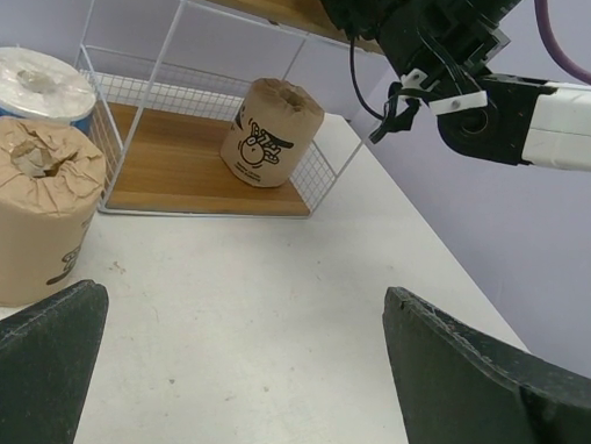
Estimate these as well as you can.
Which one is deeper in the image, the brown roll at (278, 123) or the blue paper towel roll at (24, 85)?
brown roll
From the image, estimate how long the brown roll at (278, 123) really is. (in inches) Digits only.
5.6
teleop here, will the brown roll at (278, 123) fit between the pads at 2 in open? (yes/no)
no
